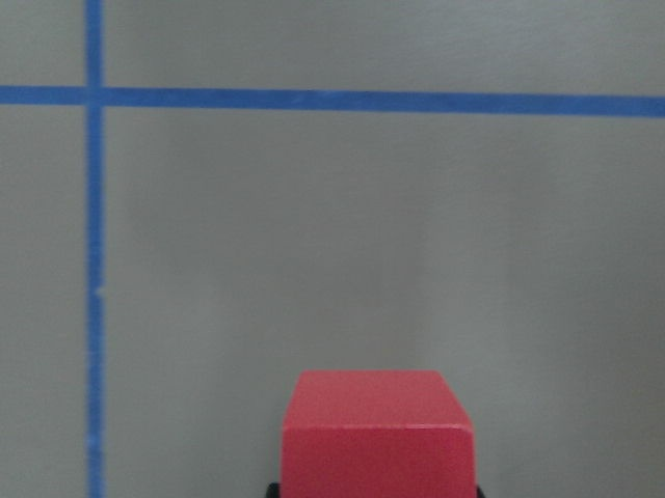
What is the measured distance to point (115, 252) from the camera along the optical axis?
0.256 m

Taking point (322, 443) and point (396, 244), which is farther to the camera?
point (396, 244)

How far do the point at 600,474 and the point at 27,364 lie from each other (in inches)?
12.04

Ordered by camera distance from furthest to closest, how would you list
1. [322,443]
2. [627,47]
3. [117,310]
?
[117,310]
[627,47]
[322,443]

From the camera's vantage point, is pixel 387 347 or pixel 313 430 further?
pixel 387 347

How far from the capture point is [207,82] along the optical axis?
0.806ft

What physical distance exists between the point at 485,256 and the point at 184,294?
0.511ft

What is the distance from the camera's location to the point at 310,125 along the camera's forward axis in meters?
0.241

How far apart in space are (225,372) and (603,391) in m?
0.189

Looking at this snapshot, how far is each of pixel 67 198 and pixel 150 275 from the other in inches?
2.43

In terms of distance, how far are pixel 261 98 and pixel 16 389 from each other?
0.211 metres

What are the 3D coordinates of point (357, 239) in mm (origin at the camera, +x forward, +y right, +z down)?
(242, 13, -4)

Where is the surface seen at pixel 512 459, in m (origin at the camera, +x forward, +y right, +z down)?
(0.239, 0.090, 0.106)

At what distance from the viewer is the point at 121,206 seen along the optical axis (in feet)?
0.833

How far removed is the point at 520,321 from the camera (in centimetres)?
23.6

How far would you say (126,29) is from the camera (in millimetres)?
249

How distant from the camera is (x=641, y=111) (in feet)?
0.736

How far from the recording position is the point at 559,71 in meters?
0.227

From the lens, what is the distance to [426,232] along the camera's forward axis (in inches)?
9.37

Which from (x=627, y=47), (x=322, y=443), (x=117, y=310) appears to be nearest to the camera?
(x=322, y=443)

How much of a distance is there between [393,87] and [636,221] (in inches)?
5.22

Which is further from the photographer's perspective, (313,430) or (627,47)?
(627,47)

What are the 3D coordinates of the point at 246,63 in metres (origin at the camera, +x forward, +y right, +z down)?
(0.243, -0.044, -0.093)
